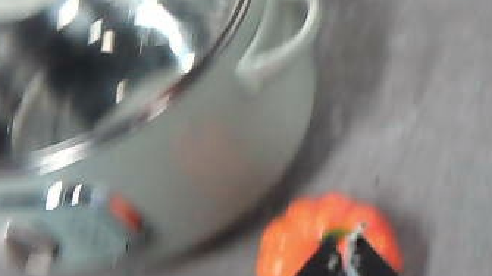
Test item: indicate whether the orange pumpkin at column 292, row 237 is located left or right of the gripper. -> Left.
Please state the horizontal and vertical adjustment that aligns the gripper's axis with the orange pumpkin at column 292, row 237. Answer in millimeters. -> 28 millimeters to the left; 116 millimeters down.
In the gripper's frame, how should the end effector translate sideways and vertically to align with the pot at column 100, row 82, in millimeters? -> 185 millimeters to the left; 80 millimeters down.
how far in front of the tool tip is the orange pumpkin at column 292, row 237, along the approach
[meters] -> About 0.200 meters.
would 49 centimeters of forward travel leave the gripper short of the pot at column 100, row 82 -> No.
